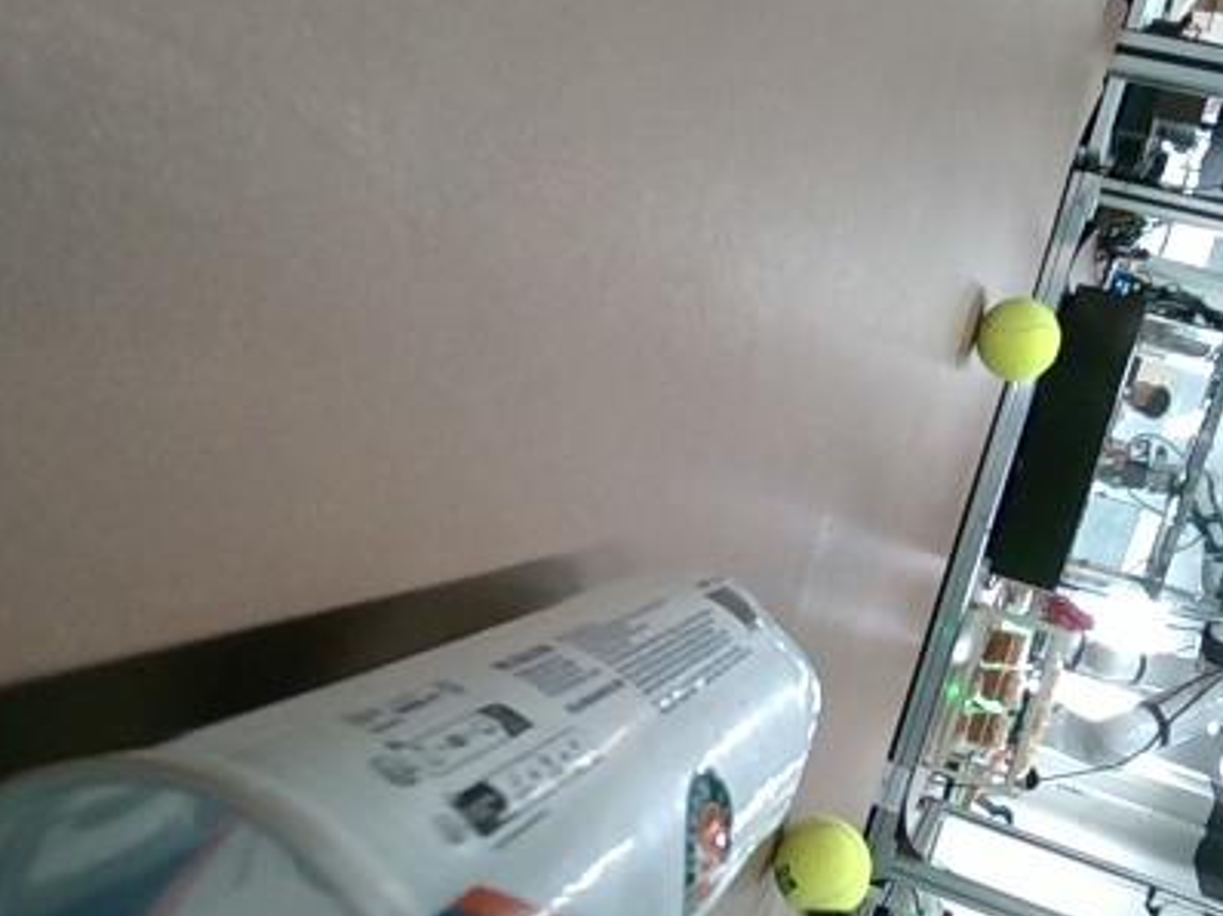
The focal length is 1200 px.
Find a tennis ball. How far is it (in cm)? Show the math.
Location: (1021, 336)
Edges: (1017, 299), (1017, 379)
Size in the image = 379 - 299 = 80 px
True size ~ 6.5 cm
Distance = focal length * true size / size in the image = 1200 * 6.5 / 80 = 97.5 cm
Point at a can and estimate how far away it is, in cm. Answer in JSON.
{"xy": [480, 831], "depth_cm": 15.1}
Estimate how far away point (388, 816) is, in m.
0.14
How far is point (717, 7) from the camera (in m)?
0.29
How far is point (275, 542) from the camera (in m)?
0.19
